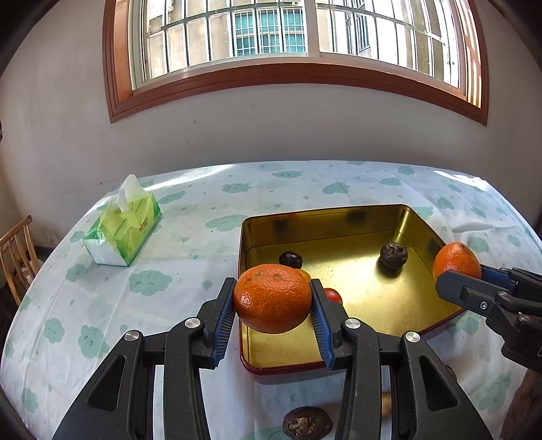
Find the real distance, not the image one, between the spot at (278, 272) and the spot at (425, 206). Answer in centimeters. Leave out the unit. 37.5
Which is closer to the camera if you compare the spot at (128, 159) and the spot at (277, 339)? spot at (277, 339)
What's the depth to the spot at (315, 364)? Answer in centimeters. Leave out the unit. 11.2
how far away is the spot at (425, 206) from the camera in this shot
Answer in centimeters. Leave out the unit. 32.5
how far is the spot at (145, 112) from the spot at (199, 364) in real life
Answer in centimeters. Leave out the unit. 78.0
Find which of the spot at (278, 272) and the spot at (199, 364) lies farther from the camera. spot at (278, 272)
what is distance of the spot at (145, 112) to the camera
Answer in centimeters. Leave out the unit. 54.3
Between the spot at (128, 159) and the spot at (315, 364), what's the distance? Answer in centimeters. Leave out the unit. 87.6
